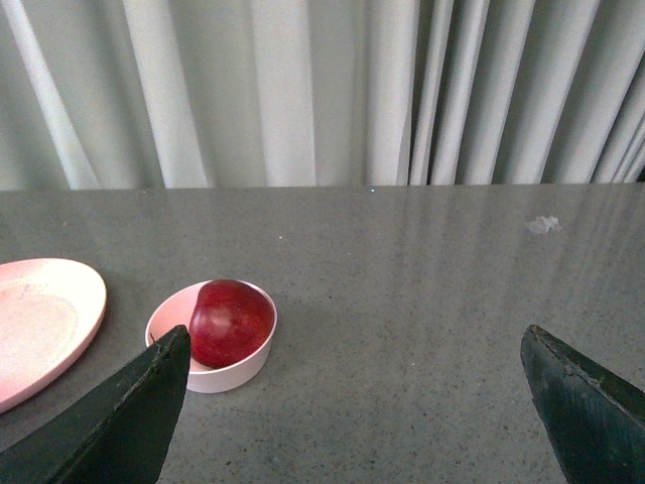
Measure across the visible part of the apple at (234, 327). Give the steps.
True size ≈ 6.8 cm
Edges: (192, 313), (266, 338)
Size in pixels = √((266 - 192)² + (338 - 313)²) = 78 px
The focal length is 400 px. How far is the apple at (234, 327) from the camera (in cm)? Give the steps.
Distance = focal length × true size / size in pixels = 400 × 6.8 / 78 = 34.9 cm
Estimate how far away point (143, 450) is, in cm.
7.9
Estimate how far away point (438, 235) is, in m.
0.594
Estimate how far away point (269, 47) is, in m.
0.600
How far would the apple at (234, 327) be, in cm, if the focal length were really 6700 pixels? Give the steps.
Distance = focal length × true size / size in pixels = 6700 × 6.8 / 78 = 584.1 cm
